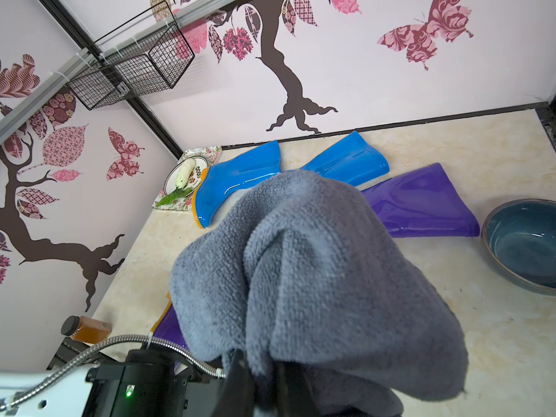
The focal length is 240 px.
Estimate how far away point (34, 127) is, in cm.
65.9
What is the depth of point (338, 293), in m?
0.072
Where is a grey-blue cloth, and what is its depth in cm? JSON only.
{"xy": [298, 284], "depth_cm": 7.3}
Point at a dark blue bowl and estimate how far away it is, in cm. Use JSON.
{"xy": [548, 243], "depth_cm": 39.1}
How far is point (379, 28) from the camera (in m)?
0.553
